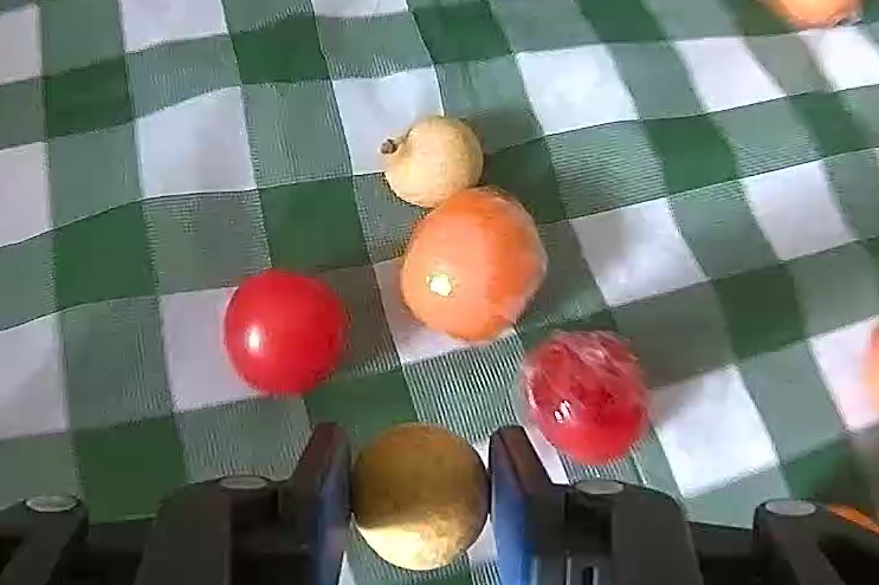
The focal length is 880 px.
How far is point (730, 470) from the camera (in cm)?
21.4
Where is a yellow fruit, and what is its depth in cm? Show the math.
Pixel: (419, 481)
Edge pixels: (419, 424), (419, 570)
Size in pixels = 570 - 424 = 146 px
Actual size ≈ 2.3 cm
Distance from the camera = focal length · actual size / size in pixels = 880 · 2.3 / 146 = 13.9 cm
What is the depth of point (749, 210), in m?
0.254
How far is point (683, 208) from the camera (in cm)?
25.2
